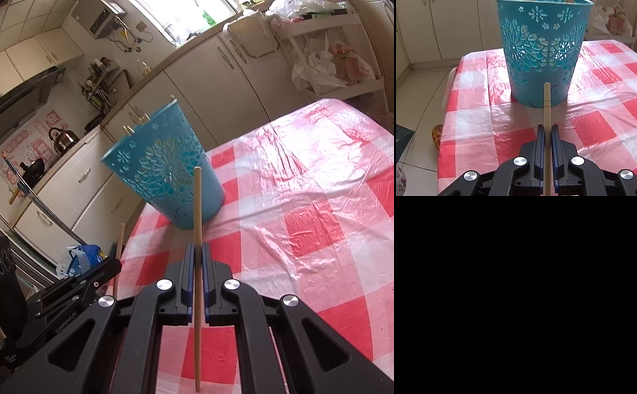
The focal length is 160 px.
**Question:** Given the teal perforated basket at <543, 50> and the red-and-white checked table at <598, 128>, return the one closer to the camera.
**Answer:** Should be the teal perforated basket.

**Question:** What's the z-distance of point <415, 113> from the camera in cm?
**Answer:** Looks like 86.1 cm.

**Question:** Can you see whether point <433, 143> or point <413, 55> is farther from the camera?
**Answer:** That would be point <413, 55>.

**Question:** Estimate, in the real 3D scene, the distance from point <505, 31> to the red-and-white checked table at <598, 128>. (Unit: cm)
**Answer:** My estimate is 18.4 cm.

